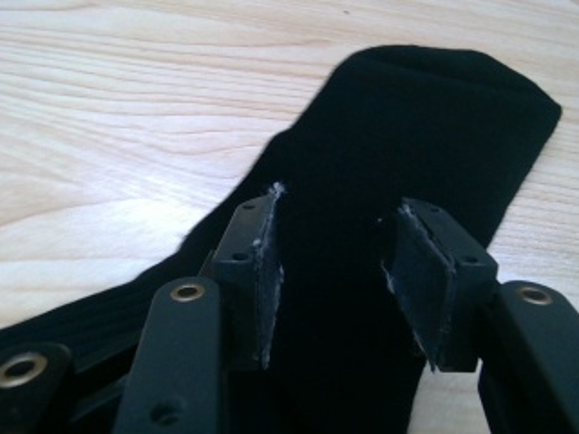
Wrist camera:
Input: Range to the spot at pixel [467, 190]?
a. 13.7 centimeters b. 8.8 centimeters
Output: a.
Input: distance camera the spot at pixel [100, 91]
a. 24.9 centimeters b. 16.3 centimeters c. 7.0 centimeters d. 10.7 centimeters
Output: b.
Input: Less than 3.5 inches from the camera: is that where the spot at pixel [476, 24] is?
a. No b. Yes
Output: a.
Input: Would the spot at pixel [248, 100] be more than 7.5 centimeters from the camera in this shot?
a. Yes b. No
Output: a.
